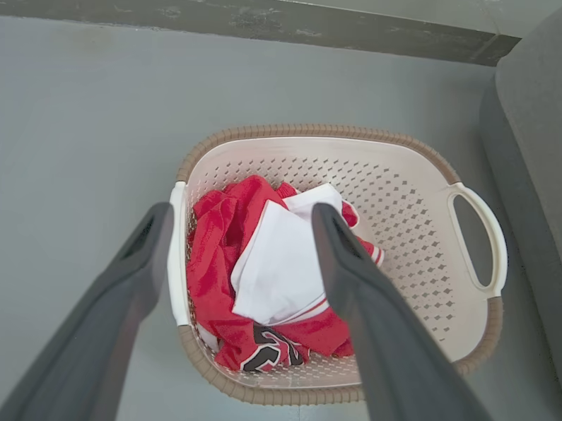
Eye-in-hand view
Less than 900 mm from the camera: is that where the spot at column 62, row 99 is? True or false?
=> True.
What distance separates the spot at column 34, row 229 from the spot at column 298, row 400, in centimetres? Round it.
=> 33
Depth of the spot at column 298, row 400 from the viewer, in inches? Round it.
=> 10
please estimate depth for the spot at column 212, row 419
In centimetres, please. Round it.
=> 35
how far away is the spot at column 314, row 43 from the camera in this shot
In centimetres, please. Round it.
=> 58
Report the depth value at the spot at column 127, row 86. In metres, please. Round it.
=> 0.45
